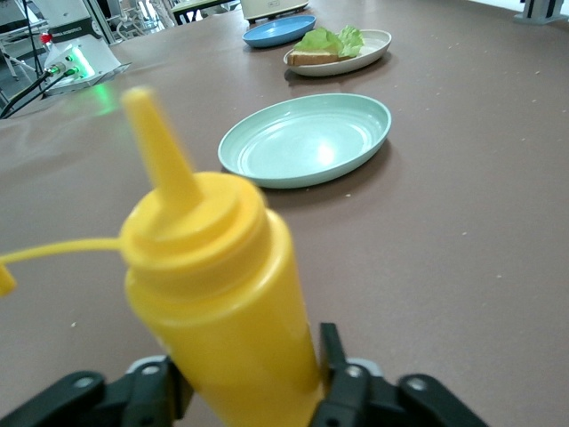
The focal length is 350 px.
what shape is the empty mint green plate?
round and shallow

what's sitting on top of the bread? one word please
lettuce

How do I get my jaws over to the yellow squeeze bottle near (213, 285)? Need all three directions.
left 0.6 centimeters; up 5.4 centimeters; back 8.1 centimeters

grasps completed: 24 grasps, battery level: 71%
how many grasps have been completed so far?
24 grasps have been completed so far.

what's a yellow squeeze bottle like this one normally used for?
it's normally used for squirting sauces like mustard onto food.

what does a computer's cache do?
it keeps often-used data close at hand so it can be fetched faster.

